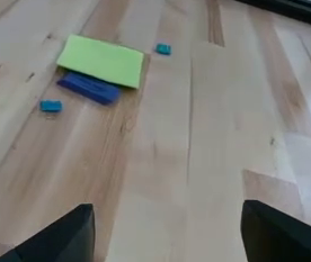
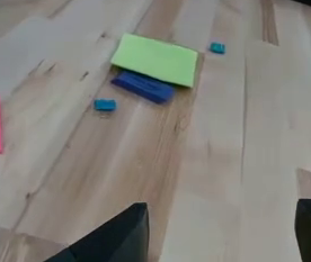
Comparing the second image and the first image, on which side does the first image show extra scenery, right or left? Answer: right
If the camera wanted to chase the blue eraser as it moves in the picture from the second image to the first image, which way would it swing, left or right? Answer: left
